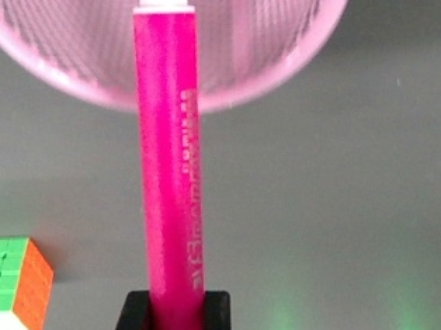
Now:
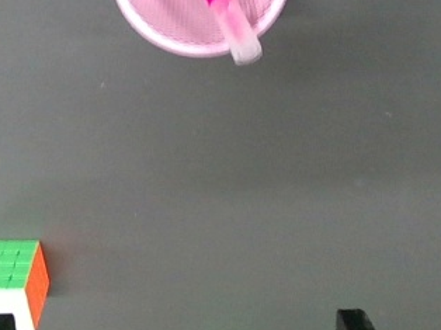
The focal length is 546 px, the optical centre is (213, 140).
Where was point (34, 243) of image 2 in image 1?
[23, 242]
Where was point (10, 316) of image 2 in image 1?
on the gripper
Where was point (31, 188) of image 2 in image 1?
[4, 189]
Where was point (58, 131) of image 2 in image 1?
[18, 128]
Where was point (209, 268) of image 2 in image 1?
[243, 257]
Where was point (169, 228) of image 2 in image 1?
hidden
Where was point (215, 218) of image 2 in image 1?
[246, 211]
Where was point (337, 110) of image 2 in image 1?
[421, 85]
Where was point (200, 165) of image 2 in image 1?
[219, 157]
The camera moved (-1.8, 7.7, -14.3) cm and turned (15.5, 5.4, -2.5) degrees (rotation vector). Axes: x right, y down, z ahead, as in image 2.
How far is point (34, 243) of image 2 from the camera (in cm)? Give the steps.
In image 1: (23, 242)
Lens distortion: small
With the camera's turn undone = (23, 242) rotated by (-15.5, -5.4, 2.5) degrees = (-67, 404)
Disparity in y = 404 - 243 = 161 px
Pixels from centre = 404 - 140 = 264 px
Depth = (focal length · move down - pixels from centre · move ahead) / disparity = (546 · 7.7 - 264 · (-14.3)) / 161 = (4204.2 - (-3775.2)) / 161 = 7979.4 / 161 = 49.6 cm
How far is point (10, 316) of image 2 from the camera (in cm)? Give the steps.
In image 1: it moves with the camera, so can't triangulate
Depth ≈ 15.0 cm
